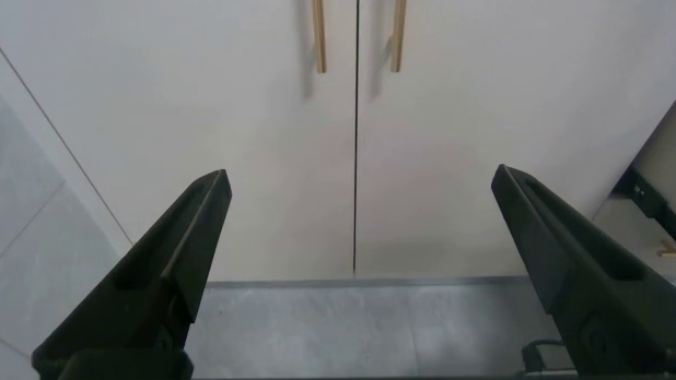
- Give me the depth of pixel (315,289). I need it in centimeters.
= 81.0
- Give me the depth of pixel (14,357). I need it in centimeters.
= 45.5
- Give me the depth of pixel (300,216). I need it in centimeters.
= 56.3
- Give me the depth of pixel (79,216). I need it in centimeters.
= 56.4
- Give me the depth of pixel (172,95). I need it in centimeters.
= 41.7
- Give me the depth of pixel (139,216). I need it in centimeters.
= 56.6
